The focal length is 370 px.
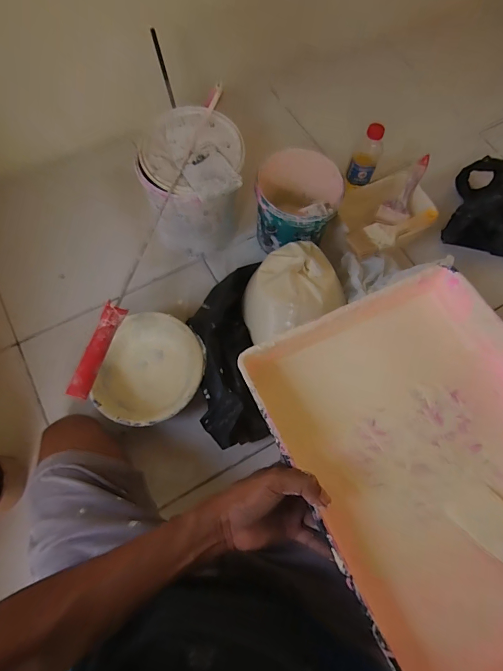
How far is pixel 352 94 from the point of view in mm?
1098

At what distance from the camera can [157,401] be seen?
724mm

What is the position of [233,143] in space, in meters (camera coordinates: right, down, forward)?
(-0.032, -0.340, 0.645)

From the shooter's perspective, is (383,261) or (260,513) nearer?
(260,513)

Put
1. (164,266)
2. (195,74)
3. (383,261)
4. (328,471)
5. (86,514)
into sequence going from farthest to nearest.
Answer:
(195,74), (164,266), (383,261), (86,514), (328,471)

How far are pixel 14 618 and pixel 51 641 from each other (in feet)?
0.107

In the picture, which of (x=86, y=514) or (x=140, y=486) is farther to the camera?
(x=140, y=486)

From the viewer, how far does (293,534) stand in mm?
357

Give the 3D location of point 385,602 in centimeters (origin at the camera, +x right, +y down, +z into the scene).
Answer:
(11.8, 23.5, 32.1)

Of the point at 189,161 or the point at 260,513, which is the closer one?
the point at 260,513

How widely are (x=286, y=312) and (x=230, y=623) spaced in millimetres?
458

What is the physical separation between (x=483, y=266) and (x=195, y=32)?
2.972ft

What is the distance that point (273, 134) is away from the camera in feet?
2.815

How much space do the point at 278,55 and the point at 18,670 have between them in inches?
50.33

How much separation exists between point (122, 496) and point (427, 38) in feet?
4.342

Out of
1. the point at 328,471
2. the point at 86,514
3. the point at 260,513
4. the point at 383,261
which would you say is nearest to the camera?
the point at 260,513

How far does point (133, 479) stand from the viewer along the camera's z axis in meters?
0.529

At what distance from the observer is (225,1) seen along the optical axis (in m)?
0.880

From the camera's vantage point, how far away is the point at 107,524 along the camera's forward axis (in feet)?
1.422

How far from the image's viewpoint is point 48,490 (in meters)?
0.484

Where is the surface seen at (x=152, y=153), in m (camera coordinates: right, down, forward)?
(-0.170, -0.314, 0.631)

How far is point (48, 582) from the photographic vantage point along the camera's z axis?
0.950 feet

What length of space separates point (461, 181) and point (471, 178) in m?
0.031
